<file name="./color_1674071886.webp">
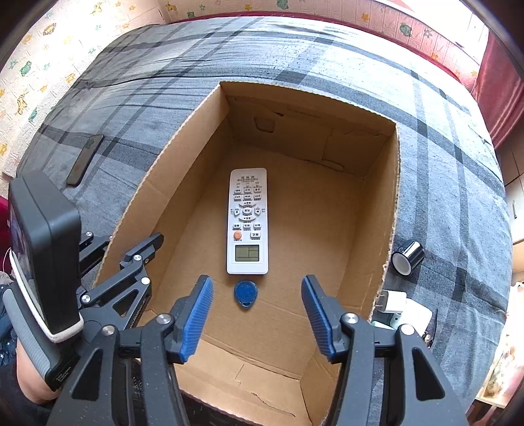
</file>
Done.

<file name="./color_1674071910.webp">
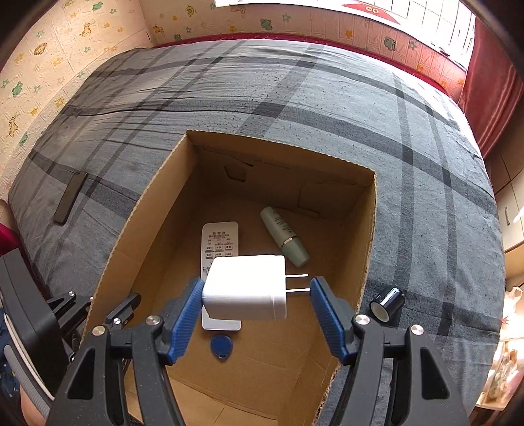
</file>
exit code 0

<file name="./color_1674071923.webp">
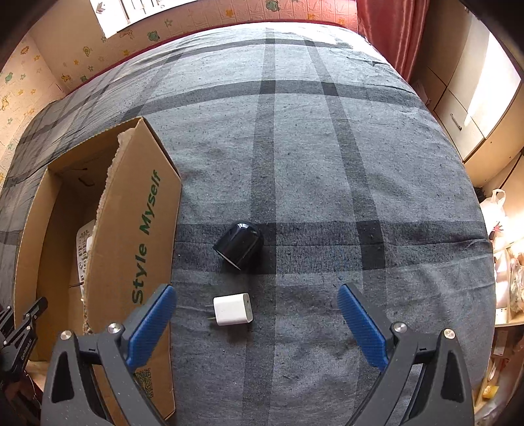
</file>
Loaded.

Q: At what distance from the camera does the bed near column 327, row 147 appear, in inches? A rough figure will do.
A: approximately 10 inches
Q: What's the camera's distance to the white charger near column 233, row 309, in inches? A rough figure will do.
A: approximately 7 inches
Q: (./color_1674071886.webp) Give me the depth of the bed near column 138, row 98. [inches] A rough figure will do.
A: approximately 16 inches
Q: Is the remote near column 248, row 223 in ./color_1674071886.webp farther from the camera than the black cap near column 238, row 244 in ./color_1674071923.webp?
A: yes
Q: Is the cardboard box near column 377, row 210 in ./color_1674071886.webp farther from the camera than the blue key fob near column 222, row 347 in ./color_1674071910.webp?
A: no
